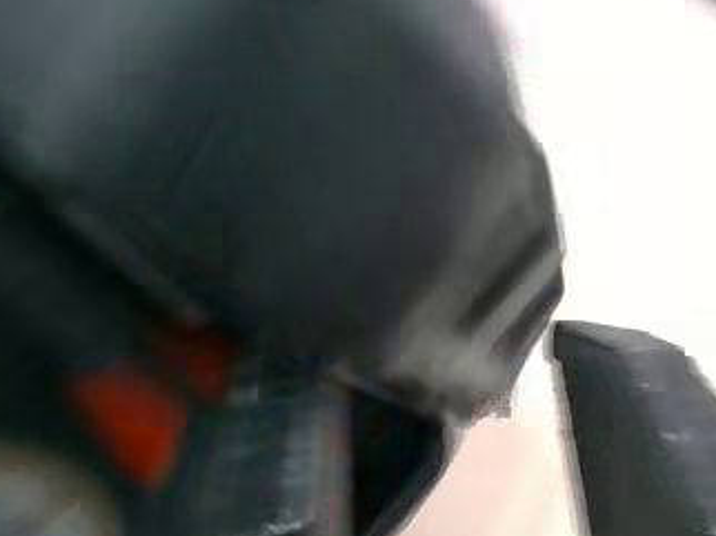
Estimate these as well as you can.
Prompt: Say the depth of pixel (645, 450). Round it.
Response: 8 cm

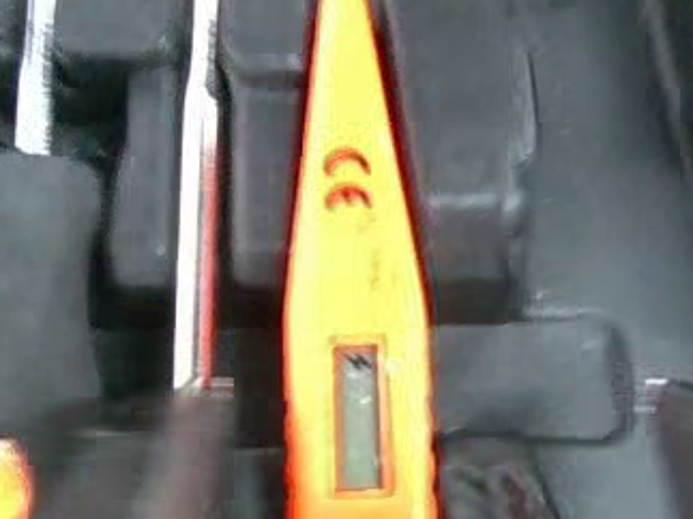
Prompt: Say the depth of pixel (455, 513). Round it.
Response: 10 cm

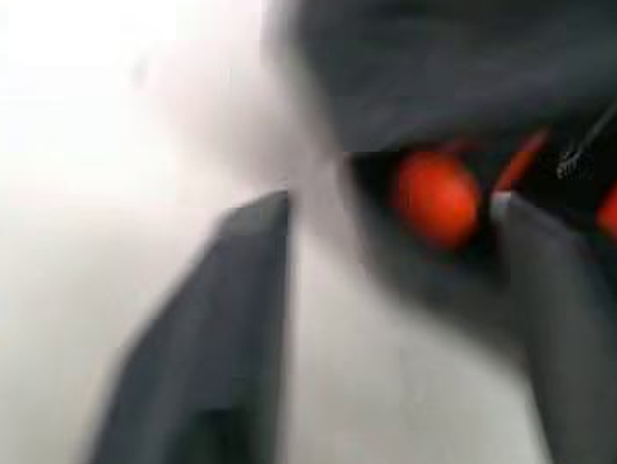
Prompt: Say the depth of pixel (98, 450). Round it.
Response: 7 cm

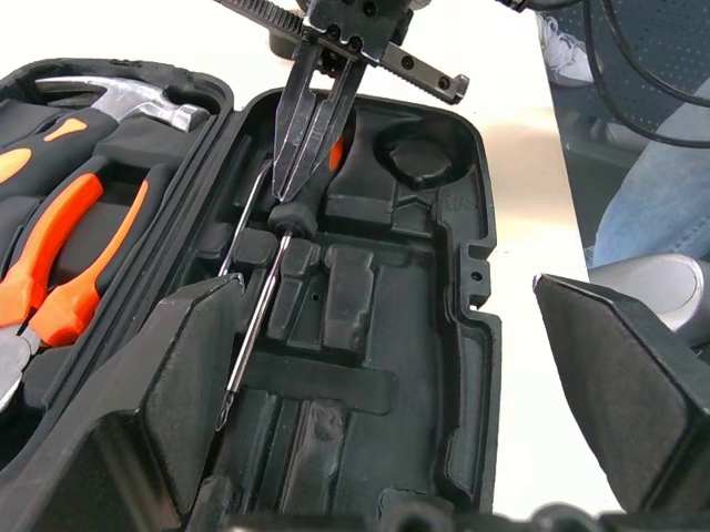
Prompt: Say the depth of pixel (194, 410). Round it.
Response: 7 cm

